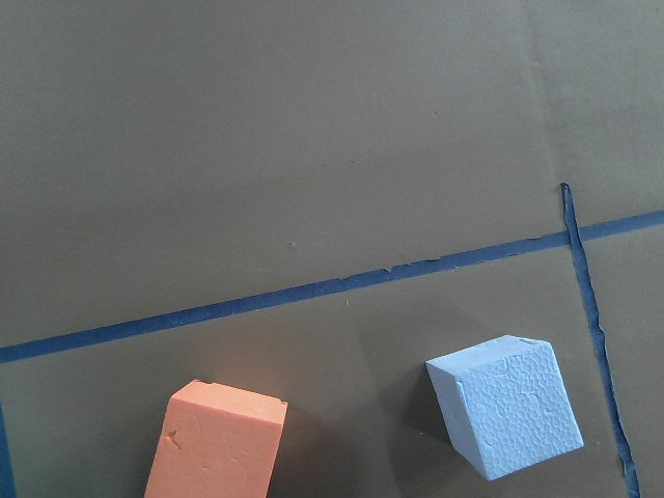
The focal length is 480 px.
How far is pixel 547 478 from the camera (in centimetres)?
32.5

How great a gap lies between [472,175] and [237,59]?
7.14 inches

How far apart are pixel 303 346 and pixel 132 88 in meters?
0.21

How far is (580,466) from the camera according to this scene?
327mm

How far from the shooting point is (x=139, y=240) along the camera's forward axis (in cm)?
31.8

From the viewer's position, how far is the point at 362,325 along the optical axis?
1.062 ft

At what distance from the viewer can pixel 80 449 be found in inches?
12.05

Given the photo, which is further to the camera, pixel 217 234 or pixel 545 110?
pixel 545 110

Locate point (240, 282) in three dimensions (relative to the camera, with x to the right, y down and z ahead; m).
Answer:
(-0.061, 0.021, 0.321)

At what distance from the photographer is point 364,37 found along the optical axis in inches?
13.33

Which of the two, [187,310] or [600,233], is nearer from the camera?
[187,310]

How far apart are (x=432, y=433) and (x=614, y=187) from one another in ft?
0.71

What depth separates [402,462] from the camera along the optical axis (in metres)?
0.32

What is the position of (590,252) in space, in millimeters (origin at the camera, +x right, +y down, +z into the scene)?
(181, 1, 338)

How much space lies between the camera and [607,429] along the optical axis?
33.0cm

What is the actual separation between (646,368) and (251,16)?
0.37m

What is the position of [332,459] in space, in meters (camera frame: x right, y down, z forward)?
(0.000, 0.136, 0.316)

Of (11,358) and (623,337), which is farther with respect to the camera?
(623,337)

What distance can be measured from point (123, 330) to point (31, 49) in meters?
0.20

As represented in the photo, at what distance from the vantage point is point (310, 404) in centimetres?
31.7

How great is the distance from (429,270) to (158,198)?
188 millimetres
